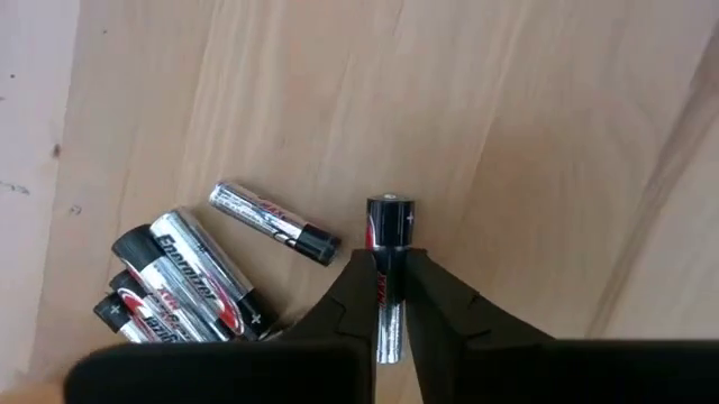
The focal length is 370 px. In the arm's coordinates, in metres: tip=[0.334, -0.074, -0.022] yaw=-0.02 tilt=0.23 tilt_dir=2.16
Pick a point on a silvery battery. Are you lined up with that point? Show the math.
Silvery battery: at (387, 269)
Where the gripper would land: (396, 268)
Gap right in the picture ≈ -0.002 m
Gap up in the picture ≈ 0.004 m
Picture right, in the arm's axes = (cos(yaw), sin(yaw)) = (cos(-0.02), sin(-0.02)) = (1.000, -0.020)
Picture up, in the arm's axes = (-sin(yaw), cos(yaw)) = (0.020, 1.000)
Move = gap right · picture right + gap up · picture up = -0.002 · (1.000, -0.020) + 0.004 · (0.020, 1.000) = (-0.002, 0.004) m
Goal = tip + move = (0.334, -0.074) + (-0.002, 0.004) = (0.332, -0.070) m
Distance to move = √((-0.002)² + 0.004²) = 0.004 m
Lined up (within 0.02 m)? 0.004 < 0.02, so yes
